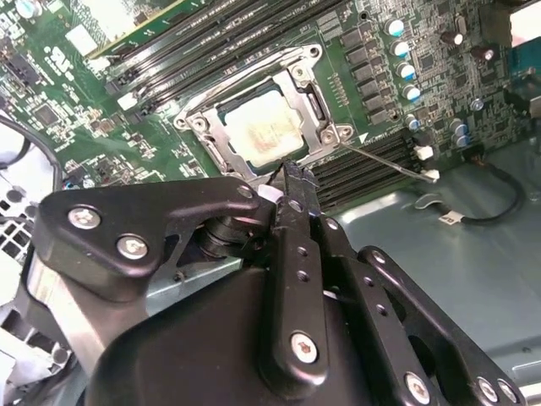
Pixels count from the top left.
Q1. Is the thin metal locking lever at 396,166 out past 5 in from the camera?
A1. Yes.

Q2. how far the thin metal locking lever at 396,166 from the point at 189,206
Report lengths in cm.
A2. 18.3 cm.

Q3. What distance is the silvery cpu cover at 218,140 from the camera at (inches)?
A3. 8.7 in.

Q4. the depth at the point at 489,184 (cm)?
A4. 21.7 cm.

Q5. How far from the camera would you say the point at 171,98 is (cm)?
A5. 20.7 cm.

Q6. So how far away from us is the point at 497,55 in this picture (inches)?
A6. 7.8 in.

